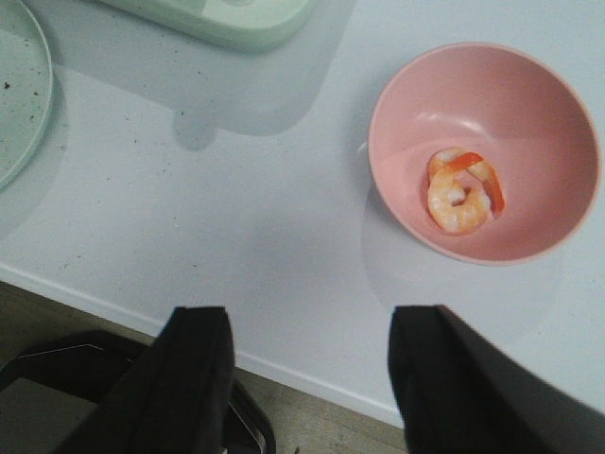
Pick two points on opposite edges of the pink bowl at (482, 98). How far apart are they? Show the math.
Physical size ≈ 13.3 cm
Edge pixels: (382, 92), (586, 214)
Size in pixels = √((586 - 382)² + (214 - 92)²) = 238 px
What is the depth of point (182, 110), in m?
0.326
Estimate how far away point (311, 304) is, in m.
0.302
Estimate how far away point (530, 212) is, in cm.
29.3
